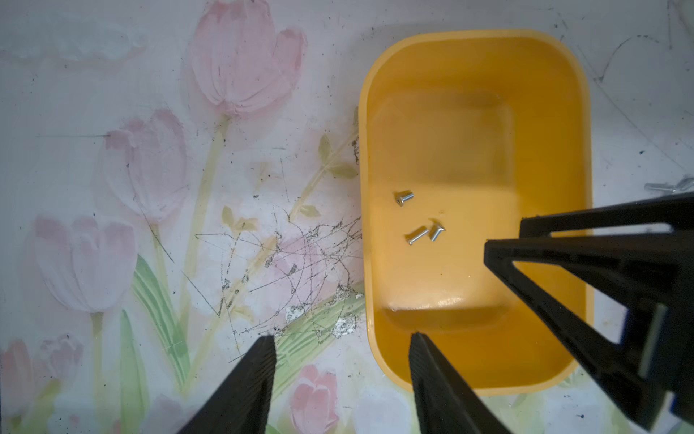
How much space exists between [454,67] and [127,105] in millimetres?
306

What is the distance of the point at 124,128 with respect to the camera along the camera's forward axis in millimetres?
238

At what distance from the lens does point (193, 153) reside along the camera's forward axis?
0.238 m

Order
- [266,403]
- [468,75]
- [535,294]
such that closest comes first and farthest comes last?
[266,403] < [535,294] < [468,75]

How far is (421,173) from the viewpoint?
234 millimetres

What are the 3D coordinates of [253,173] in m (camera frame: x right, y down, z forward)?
(-0.087, -0.036, 0.238)

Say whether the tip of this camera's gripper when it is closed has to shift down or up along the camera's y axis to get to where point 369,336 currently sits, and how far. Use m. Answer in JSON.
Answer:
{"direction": "down", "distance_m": 0.033}

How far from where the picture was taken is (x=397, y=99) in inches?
9.10

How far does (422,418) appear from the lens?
0.085 metres

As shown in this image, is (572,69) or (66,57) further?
(66,57)

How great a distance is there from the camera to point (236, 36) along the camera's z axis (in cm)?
23.5

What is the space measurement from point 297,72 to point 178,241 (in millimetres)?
194

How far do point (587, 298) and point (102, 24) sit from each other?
47.2 centimetres

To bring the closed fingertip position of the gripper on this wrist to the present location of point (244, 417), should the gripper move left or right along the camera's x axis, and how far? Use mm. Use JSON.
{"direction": "left", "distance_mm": 28}

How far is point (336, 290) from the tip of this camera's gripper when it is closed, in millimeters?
147

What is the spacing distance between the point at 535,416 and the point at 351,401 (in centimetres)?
18.5

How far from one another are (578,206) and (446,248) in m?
0.099

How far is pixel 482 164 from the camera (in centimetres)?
23.3

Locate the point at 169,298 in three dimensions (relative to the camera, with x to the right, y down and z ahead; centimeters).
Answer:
(-17.3, 8.1, 24.2)

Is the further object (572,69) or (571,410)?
(571,410)

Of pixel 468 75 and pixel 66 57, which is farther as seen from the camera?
pixel 66 57

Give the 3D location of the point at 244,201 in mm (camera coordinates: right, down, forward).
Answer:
(-96, -9, 239)

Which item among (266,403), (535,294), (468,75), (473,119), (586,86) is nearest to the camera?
(266,403)

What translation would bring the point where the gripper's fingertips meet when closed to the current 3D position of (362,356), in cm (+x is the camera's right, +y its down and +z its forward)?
(1.9, 8.4, 14.7)

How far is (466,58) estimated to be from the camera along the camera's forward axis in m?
0.190

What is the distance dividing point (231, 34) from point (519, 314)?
37.0 centimetres

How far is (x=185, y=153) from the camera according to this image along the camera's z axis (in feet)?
0.782
